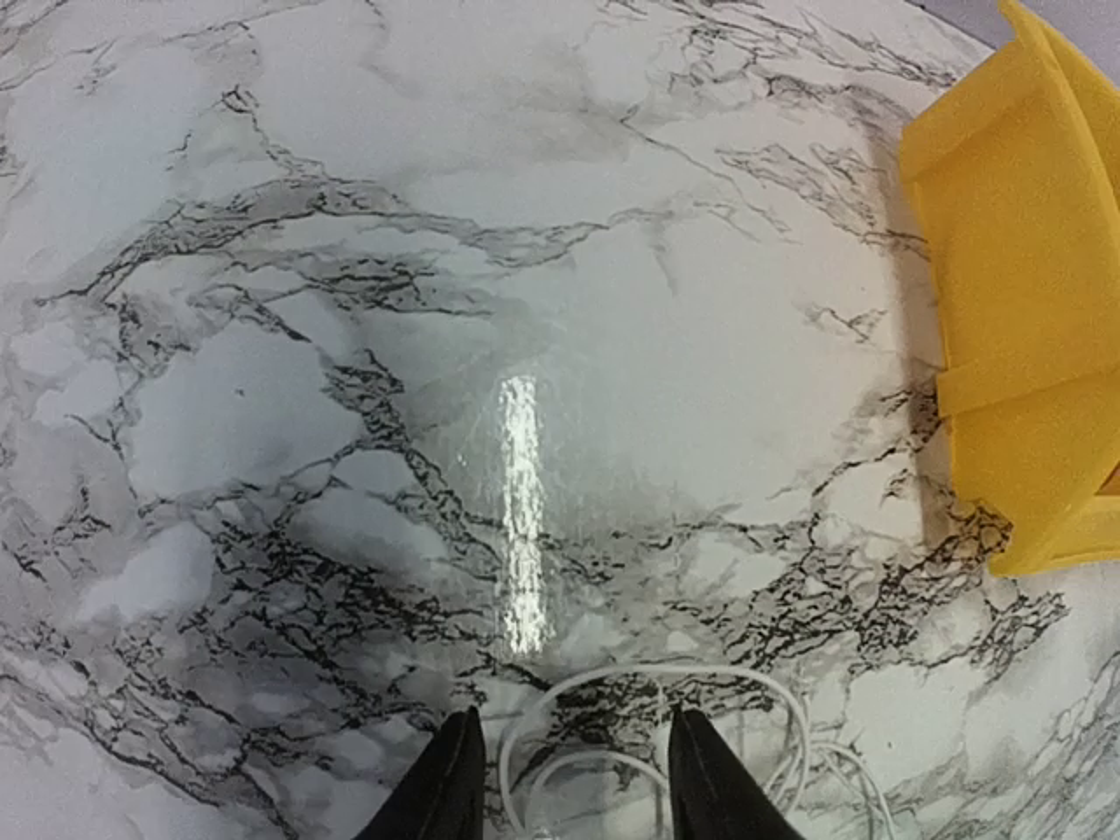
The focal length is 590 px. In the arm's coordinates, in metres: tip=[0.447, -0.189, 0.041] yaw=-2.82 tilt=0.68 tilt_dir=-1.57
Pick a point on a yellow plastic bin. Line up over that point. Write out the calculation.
Yellow plastic bin: at (1008, 161)
Spot straight below the gripper: (540, 697)
Offset right in the image ~ 0.131 m
Offset up in the image ~ 0.138 m
Image right, in the arm's axes = (cos(yaw), sin(yaw)) = (cos(-2.82), sin(-2.82)) = (-0.949, -0.316)
Image up, in the arm's axes = (-sin(yaw), cos(yaw)) = (0.316, -0.949)
Move = offset right * image right + offset up * image up = 0.131 * (-0.949, -0.316) + 0.138 * (0.316, -0.949) = (-0.081, -0.172) m
New position = tip + move = (0.447, -0.189) + (-0.081, -0.172) = (0.366, -0.361) m
Distance to move = sqrt((-0.081)**2 + (-0.172)**2) = 0.190 m
Lined up already (within 0.02 m)? 0.190 >= 0.02, so no
